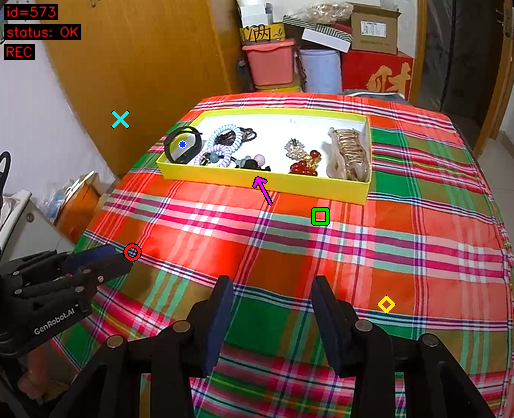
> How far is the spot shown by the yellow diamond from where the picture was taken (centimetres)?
16.0cm
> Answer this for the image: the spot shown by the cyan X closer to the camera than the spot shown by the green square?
No
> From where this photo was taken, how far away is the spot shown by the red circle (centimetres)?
24.8cm
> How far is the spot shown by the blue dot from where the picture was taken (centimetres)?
35.2cm
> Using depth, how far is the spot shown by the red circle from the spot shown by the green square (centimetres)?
22.3cm
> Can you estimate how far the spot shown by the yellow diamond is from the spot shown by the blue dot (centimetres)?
35.1cm
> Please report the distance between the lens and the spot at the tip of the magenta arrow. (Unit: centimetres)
25.7cm
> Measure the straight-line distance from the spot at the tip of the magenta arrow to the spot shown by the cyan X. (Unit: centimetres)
94.6cm
